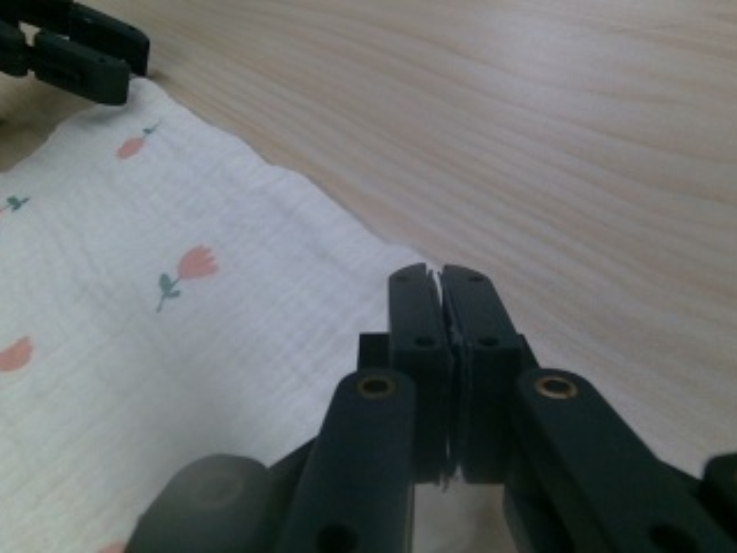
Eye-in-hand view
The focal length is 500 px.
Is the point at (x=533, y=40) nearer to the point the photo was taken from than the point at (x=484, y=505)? No.
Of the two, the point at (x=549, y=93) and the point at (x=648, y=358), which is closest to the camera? The point at (x=648, y=358).
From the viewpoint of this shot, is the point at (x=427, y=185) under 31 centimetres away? Yes.
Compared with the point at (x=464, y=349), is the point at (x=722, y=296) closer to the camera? No.
